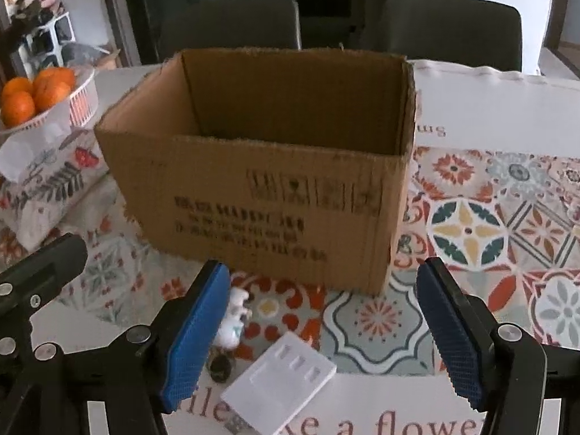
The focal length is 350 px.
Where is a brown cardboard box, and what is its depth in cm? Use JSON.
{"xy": [265, 161], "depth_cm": 20.0}
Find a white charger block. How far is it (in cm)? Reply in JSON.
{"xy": [287, 377], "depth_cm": 21.2}
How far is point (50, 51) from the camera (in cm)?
136.1
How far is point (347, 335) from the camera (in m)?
0.25
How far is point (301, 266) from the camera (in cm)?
26.7
